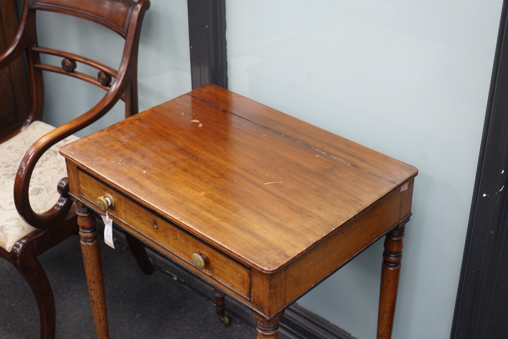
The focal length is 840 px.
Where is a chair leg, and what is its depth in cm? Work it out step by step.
Pixel: (139, 253)
Edge pixels: (125, 230), (151, 273)
Size in pixels = √((151 - 125)² + (273 - 230)²) = 50 px
Real size ≈ 15.6 cm
Depth = focal length × real size / size in pixels = 840 × 15.6 / 50 = 262.1 cm
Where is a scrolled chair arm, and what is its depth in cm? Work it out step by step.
Pixel: (44, 146)
Edge pixels: (23, 218), (122, 76)
Size in pixels = √((122 - 23)² + (218 - 76)²) = 173 px
Real size ≈ 43.8 cm
Depth = focal length × real size / size in pixels = 840 × 43.8 / 173 = 212.7 cm
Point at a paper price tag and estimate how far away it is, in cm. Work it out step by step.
Pixel: (108, 230)
Edge pixels: (106, 212), (110, 246)
Size in pixels = √((110 - 106)² + (246 - 212)²) = 34 px
Real size ≈ 8.1 cm
Depth = focal length × real size / size in pixels = 840 × 8.1 / 34 = 200.1 cm
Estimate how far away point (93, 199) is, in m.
1.94
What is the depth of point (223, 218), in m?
1.71
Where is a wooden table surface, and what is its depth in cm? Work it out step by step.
Pixel: (241, 174)
Edge pixels: (60, 148), (416, 174)
Size in pixels = √((416 - 60)² + (174 - 148)²) = 357 px
Real size ≈ 78.8 cm
Depth = focal length × real size / size in pixels = 840 × 78.8 / 357 = 185.4 cm
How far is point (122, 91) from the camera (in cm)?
221.3
